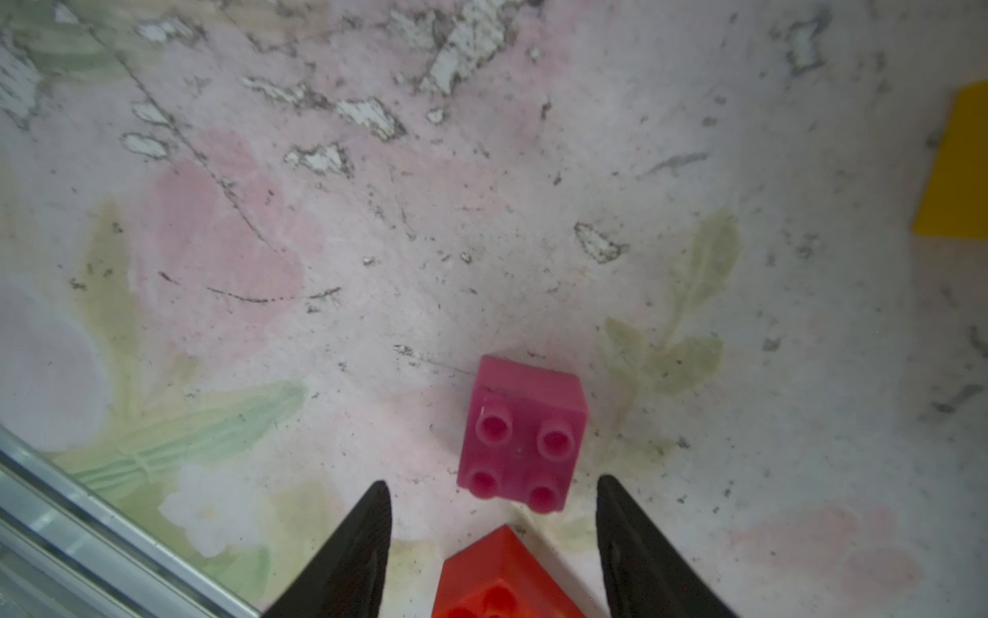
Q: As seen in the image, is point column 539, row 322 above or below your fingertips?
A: Point column 539, row 322 appears above the fingertips in the image.
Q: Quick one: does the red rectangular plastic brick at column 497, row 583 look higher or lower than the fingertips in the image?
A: The red rectangular plastic brick at column 497, row 583 is lower in the image.
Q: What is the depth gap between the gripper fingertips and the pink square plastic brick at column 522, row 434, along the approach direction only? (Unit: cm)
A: It's 0.6 cm.
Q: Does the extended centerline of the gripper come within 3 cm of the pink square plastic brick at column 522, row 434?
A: yes
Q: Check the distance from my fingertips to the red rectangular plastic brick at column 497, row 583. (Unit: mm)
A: Approximately 35 mm.
